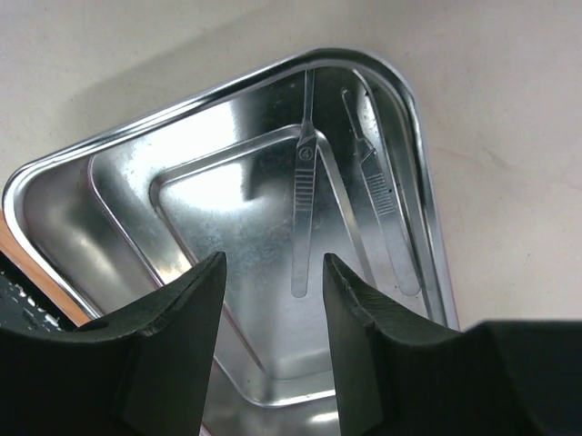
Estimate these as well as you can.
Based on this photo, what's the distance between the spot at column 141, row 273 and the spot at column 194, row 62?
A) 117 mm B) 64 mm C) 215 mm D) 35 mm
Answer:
A
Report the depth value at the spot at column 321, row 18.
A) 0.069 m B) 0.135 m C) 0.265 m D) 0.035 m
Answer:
B
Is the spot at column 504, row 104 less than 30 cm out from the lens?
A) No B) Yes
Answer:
B
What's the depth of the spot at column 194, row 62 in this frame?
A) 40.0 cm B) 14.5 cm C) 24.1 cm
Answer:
B
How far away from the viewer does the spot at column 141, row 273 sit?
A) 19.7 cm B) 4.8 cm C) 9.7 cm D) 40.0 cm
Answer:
A
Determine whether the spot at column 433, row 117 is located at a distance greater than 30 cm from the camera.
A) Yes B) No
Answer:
B
